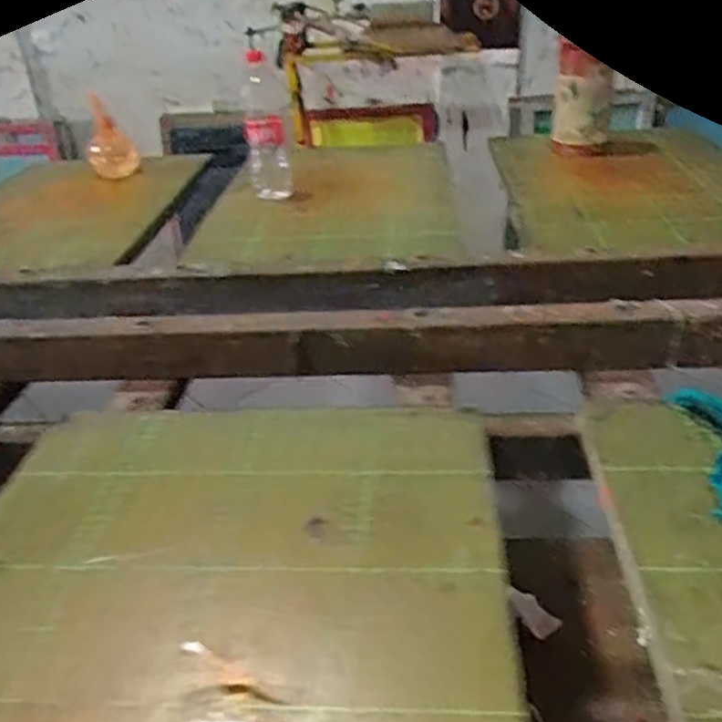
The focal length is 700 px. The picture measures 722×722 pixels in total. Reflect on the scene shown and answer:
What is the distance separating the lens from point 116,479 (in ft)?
1.968

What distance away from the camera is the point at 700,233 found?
0.949m

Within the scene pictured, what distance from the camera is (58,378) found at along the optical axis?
855 mm

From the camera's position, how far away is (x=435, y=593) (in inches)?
18.76

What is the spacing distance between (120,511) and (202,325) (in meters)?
0.269

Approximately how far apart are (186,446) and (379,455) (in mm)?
181

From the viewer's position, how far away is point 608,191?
3.754 feet

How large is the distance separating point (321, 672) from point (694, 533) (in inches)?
10.96

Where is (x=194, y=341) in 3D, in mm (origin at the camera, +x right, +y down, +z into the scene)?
(-189, -22, 794)

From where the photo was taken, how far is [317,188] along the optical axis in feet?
4.360

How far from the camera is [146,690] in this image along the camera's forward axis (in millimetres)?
423

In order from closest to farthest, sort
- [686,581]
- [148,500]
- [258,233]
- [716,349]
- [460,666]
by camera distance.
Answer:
[460,666]
[686,581]
[148,500]
[716,349]
[258,233]

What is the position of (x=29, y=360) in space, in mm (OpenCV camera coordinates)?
(-388, -1, 819)

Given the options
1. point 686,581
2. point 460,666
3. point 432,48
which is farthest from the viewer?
point 432,48

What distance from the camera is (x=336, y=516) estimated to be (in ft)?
1.801

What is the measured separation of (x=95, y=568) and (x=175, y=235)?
1.076 metres

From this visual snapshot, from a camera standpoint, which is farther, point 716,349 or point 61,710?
point 716,349

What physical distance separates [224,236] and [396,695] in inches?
35.64

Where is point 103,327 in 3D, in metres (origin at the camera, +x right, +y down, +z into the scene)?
(-0.307, -0.040, 0.834)

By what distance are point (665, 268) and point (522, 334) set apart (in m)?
0.203

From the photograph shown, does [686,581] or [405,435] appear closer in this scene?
[686,581]

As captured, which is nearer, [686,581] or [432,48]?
[686,581]

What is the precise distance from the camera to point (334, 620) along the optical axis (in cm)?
46.5
